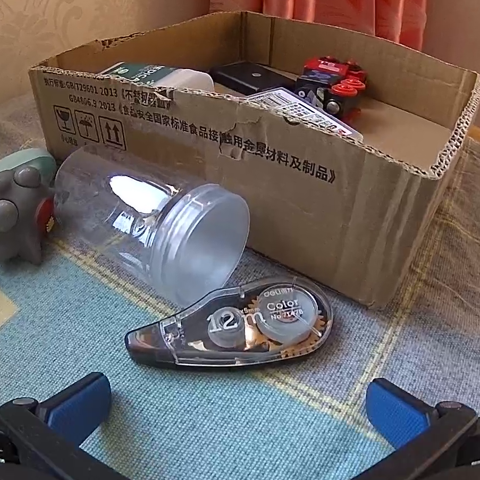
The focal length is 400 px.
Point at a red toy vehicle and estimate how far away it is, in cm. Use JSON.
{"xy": [333, 80], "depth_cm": 27.0}
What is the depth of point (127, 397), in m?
0.150
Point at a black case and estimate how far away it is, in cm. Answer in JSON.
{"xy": [248, 75], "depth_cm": 31.9}
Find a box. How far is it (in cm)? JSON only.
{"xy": [296, 162], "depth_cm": 14.7}
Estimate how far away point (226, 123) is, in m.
0.153
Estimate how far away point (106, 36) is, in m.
0.431
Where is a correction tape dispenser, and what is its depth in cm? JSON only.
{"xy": [237, 327], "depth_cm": 16.1}
